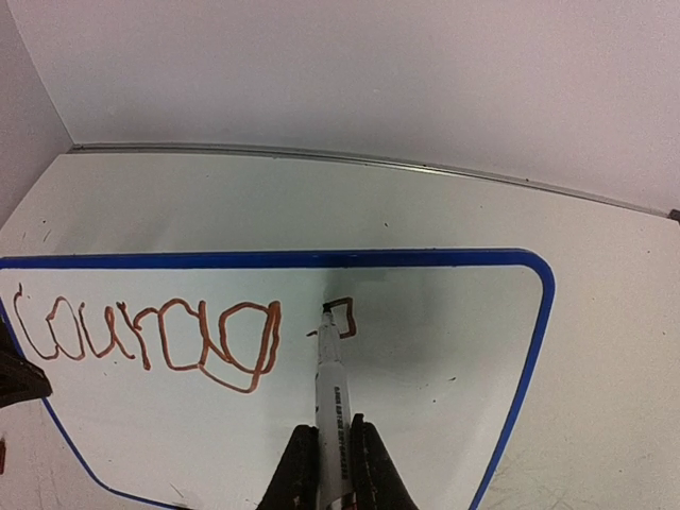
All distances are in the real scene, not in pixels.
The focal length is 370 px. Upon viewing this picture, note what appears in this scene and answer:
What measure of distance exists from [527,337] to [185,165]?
0.51 metres

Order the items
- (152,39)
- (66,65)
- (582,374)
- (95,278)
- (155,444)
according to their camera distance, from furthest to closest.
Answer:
(66,65) > (152,39) > (582,374) > (155,444) > (95,278)

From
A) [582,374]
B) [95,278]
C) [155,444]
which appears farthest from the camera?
[582,374]

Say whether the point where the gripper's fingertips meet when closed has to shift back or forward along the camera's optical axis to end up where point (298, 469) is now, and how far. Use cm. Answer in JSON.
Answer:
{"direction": "back", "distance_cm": 2.6}

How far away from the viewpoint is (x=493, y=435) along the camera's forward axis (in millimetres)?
166

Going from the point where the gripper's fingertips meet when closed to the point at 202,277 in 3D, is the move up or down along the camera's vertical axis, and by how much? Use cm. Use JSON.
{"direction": "up", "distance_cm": 4.3}

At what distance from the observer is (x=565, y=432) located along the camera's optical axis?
257mm

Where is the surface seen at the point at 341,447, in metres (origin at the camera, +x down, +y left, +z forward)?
(0.045, -0.002, 0.078)

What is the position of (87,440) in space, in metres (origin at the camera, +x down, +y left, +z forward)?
(0.132, 0.175, 0.199)

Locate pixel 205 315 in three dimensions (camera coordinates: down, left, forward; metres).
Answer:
(0.025, 0.054, 0.148)

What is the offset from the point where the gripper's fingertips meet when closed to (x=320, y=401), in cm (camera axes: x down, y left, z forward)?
(-1.0, 0.6, 0.5)

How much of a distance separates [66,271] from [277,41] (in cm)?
37.6

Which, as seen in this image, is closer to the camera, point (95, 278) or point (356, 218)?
point (95, 278)

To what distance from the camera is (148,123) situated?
54.7cm

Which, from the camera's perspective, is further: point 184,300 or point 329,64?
point 329,64

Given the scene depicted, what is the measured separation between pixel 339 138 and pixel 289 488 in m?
0.49

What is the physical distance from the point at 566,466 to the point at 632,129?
0.41 meters

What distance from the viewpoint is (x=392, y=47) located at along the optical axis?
37.4 centimetres

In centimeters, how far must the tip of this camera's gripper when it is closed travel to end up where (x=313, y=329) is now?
5.8

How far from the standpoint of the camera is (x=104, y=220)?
0.45m

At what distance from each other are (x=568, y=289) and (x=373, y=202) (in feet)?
0.82

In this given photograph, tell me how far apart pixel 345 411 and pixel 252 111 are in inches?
19.13

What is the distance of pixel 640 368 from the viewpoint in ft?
0.92

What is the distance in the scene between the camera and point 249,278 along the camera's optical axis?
5.49 inches

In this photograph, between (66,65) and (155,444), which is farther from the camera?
(66,65)

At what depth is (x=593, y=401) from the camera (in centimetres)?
27.0

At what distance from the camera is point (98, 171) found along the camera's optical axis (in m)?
0.52
